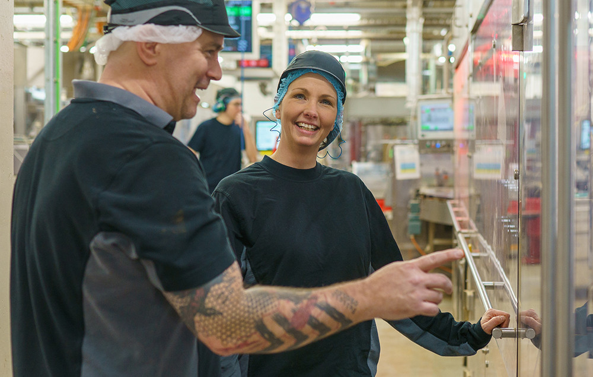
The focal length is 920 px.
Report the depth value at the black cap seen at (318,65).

246 centimeters

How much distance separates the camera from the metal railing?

303 centimeters

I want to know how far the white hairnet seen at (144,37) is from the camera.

182 centimeters

